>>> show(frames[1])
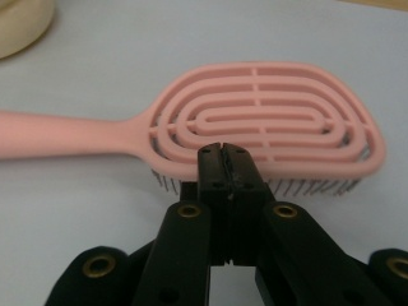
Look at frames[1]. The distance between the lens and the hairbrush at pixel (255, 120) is 130 mm.
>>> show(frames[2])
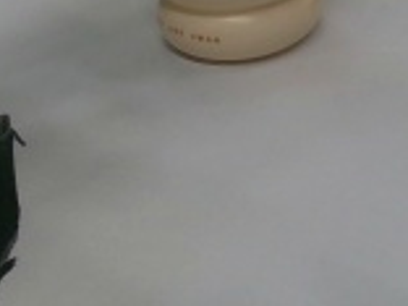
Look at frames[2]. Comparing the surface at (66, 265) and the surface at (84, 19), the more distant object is the surface at (84, 19).
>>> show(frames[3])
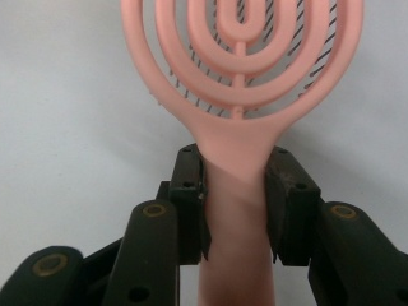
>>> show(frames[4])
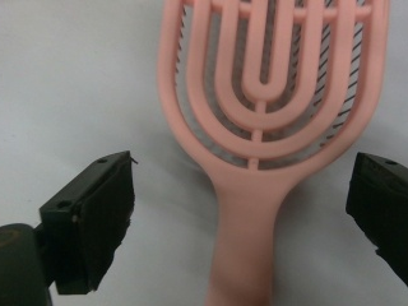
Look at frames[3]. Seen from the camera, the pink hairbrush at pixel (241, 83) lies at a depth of 71 mm.
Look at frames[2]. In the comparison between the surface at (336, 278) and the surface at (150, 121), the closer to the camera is the surface at (336, 278).
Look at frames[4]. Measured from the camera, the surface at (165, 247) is 120 mm away.
